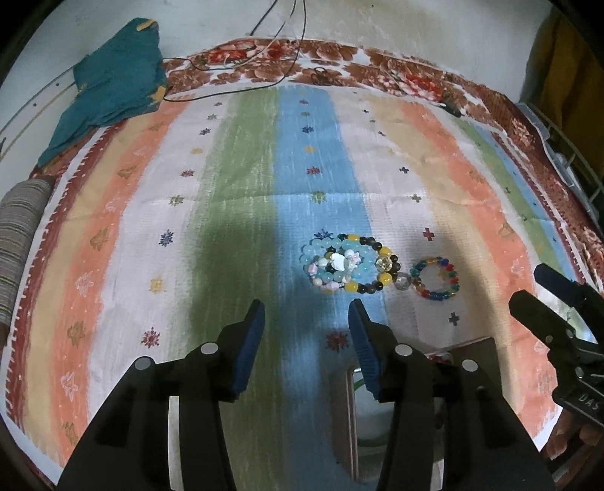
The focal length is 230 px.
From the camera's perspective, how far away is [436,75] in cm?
62.3

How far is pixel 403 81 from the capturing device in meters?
0.574

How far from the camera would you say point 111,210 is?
257 mm

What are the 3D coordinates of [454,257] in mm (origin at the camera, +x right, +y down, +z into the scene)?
(197, 10, 264)

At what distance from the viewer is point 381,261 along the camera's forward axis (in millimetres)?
253

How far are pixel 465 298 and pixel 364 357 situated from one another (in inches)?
9.04

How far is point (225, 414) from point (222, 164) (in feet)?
1.045

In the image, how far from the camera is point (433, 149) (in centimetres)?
39.3

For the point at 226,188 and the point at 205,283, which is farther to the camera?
the point at 226,188

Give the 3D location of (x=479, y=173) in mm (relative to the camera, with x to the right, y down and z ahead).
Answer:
(374, -165, 380)

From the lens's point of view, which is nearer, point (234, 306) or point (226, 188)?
point (234, 306)

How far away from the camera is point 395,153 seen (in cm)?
36.3

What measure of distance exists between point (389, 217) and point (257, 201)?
171 mm

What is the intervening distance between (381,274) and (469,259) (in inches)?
5.68

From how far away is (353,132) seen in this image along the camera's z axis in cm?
38.6

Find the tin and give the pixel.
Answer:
(349, 427)

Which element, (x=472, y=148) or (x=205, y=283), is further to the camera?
(x=472, y=148)

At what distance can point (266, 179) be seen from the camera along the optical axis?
306mm
